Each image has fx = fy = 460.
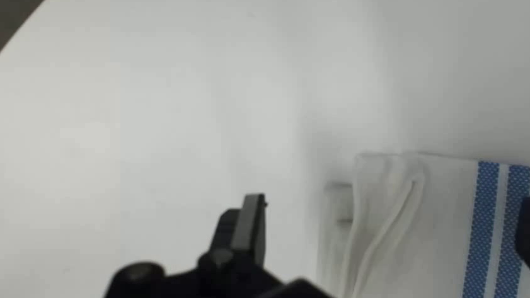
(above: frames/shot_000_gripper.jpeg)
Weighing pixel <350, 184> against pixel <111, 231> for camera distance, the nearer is pixel <350, 184>.
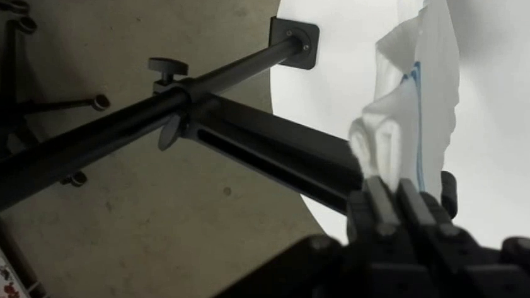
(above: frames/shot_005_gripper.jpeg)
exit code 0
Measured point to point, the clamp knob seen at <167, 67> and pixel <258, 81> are 1208 millimetres apart.
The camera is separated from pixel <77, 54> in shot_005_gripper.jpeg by 1936 millimetres.
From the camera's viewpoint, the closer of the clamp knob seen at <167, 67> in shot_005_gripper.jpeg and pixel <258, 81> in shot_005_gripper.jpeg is the clamp knob seen at <167, 67> in shot_005_gripper.jpeg.
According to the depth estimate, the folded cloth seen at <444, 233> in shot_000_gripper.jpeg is 225 millimetres from the camera.
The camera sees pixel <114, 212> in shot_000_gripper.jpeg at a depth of 289 millimetres.
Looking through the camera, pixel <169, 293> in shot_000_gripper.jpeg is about 108 millimetres away.
